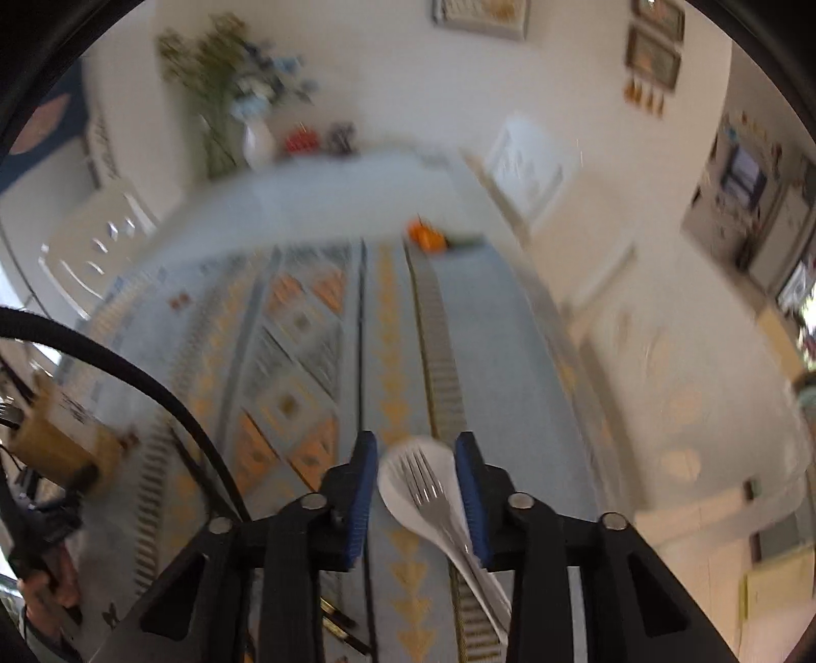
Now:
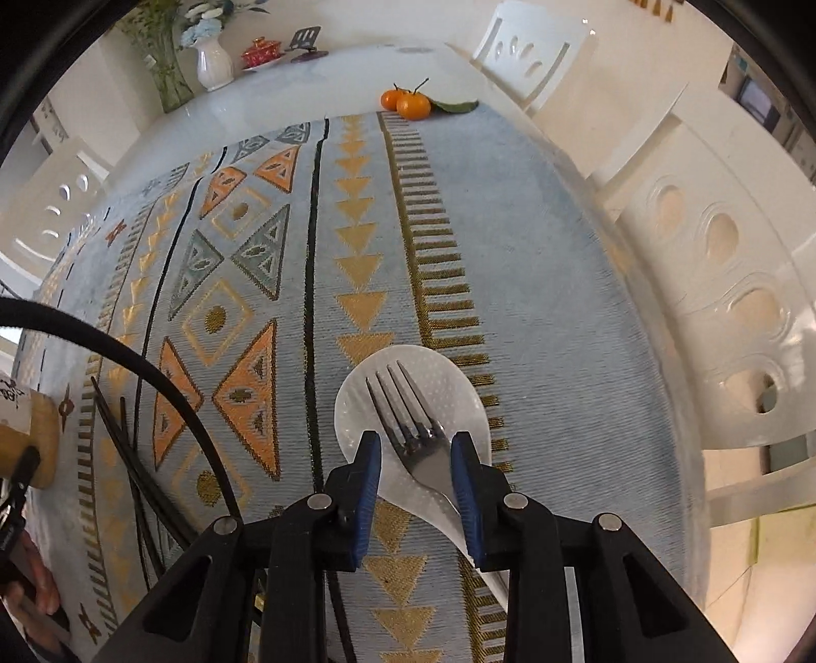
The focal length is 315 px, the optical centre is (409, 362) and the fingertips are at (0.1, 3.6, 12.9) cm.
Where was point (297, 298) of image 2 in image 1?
[351, 400]
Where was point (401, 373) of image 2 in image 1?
[419, 452]
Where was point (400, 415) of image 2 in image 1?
[417, 480]
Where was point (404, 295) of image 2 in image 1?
[421, 402]
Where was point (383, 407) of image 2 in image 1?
[408, 475]
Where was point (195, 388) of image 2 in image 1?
[272, 450]
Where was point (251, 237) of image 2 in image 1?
[312, 346]
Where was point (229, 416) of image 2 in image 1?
[301, 473]
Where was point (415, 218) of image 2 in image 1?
[431, 349]
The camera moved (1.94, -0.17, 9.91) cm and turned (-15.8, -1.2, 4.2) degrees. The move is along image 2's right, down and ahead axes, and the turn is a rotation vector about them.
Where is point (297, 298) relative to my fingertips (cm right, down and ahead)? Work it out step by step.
In image 1: (351, 400)
Lens distortion: too large to triangulate
Estimated depth ≈ 17.1 cm
Right of the camera ≈ -6.5 cm
Down from the camera ≈ -3.7 cm
From the fingertips = (right, down, depth) − fingertips = (-6.5, -3.7, 17.1) − (0.1, 3.6, 12.9) = (-6.6, -7.3, 4.2) cm
Would closing now pinch that exact spot? no
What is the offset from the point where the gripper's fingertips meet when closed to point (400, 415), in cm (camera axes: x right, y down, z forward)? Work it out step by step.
In image 1: (417, 480)
Lens distortion: too large to triangulate
Estimated depth ≈ 13.7 cm
Right of the camera = (x − centre x) × depth / focal length = (400 − 409) × 13.7 / 315 = -0.4 cm
Down from the camera = (y − centre y) × depth / focal length = (415 − 362) × 13.7 / 315 = 2.3 cm
From the fingertips = (right, down, depth) − fingertips = (-0.4, 2.3, 13.7) − (0.1, 3.6, 12.9) = (-0.5, -1.3, 0.8) cm
Would closing now pinch that exact spot? maybe
